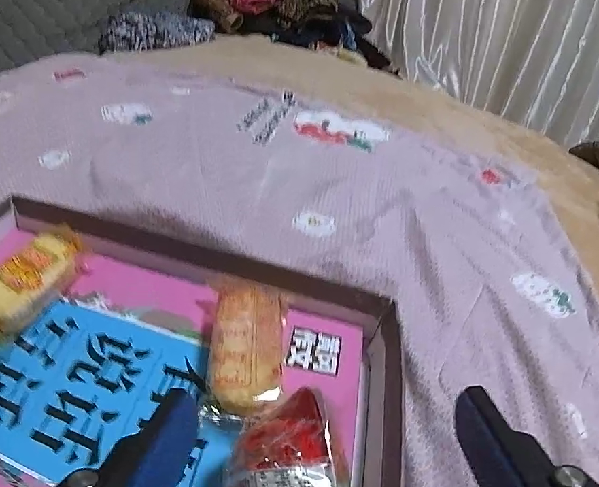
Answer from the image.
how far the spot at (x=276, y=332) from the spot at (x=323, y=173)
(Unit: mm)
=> 268
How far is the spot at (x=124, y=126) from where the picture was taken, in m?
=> 0.459
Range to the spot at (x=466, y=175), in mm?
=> 583
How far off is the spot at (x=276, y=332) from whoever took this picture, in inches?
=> 8.8
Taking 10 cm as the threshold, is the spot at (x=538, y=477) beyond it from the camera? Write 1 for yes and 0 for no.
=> 0
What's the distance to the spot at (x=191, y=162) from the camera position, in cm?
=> 41.3
